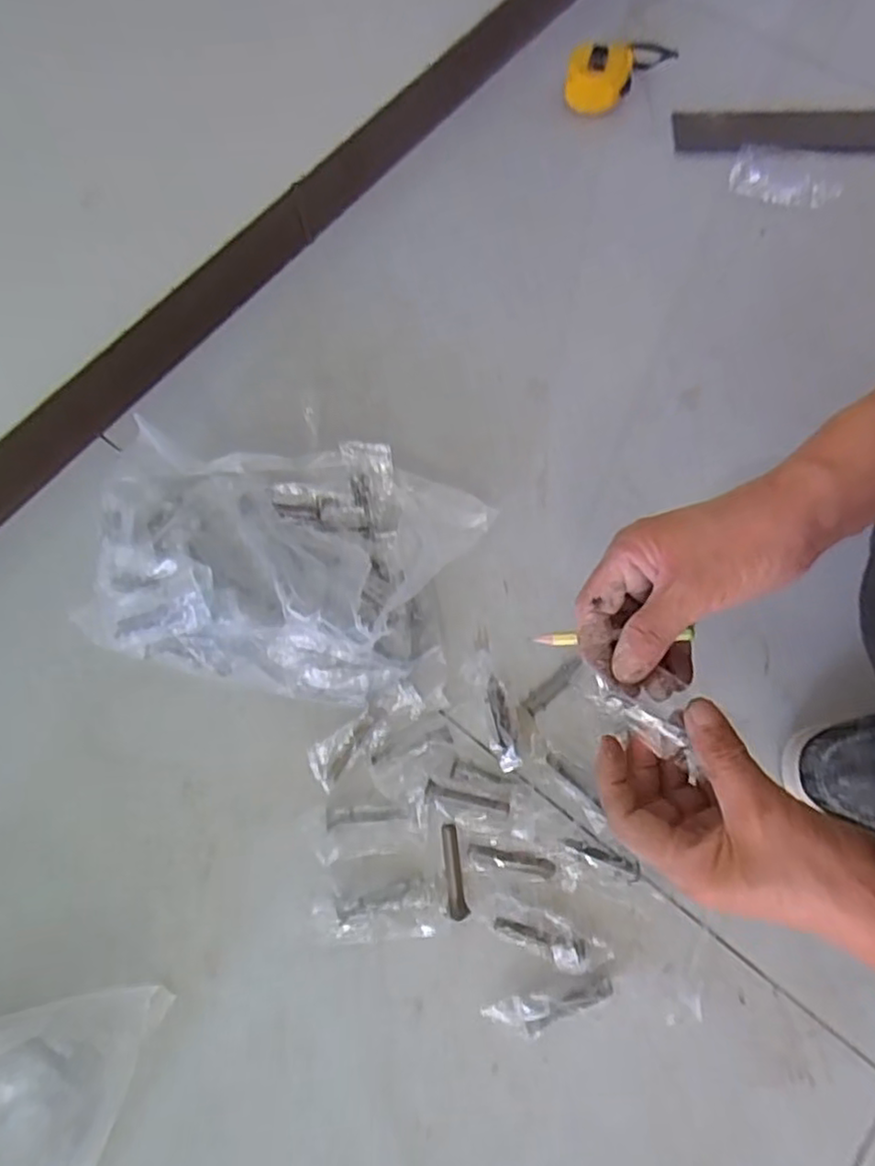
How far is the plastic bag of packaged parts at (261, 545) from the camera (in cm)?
50.5
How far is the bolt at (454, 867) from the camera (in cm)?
45.6
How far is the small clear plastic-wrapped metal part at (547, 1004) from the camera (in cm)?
43.0
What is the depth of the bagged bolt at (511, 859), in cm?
46.3
